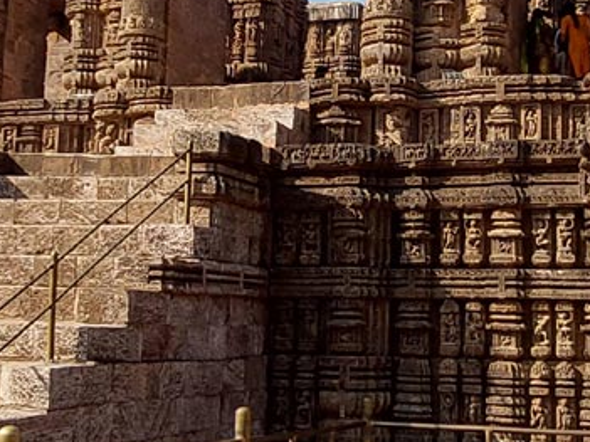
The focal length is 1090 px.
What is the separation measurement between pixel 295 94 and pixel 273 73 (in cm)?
696

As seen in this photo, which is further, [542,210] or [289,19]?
[289,19]

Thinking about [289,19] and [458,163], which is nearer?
[458,163]

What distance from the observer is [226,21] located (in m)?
14.9

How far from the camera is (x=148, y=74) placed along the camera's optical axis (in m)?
13.3

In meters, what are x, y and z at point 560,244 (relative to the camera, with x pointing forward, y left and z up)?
(8.74, -2.16, -0.20)

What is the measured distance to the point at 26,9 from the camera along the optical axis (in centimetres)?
1569

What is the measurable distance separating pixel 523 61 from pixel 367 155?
3.24 metres

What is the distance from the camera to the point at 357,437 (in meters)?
9.22

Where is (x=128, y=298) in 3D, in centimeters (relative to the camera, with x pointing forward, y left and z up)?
(764, 101, -49)

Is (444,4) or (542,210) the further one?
(444,4)

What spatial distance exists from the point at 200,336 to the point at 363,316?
5.06ft

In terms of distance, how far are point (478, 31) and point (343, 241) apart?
10.2ft

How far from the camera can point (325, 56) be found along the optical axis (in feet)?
71.0

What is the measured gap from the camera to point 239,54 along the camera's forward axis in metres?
17.8

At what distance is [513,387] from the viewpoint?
346 inches

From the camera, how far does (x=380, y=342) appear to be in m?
9.37

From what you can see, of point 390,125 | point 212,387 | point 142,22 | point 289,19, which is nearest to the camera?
point 212,387

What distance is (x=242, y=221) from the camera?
941cm

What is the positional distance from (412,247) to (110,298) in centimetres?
266

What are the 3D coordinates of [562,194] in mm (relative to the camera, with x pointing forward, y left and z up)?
(8697, -2165, 211)

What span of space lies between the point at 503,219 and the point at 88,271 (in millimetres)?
3368

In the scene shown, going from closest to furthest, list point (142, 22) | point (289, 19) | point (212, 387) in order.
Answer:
1. point (212, 387)
2. point (142, 22)
3. point (289, 19)
